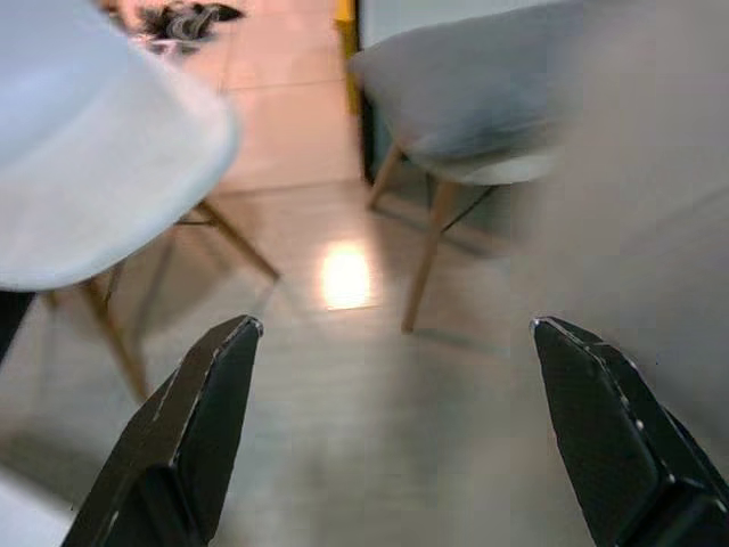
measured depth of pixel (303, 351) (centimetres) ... 90.8
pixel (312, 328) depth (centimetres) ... 93.7
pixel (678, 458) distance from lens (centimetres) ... 6.7
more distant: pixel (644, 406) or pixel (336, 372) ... pixel (336, 372)
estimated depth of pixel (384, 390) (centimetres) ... 85.7
